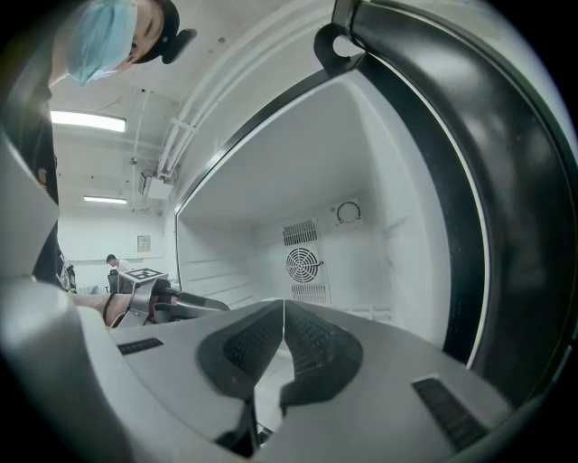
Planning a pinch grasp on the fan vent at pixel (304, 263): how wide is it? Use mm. About 82 mm.
